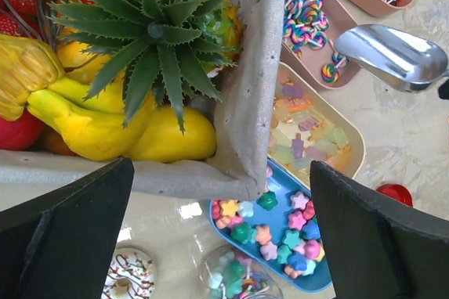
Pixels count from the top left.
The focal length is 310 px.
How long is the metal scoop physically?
11 cm
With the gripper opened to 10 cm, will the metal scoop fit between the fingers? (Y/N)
Y
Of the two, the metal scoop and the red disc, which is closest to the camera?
The metal scoop
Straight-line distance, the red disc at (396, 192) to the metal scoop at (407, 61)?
24 cm
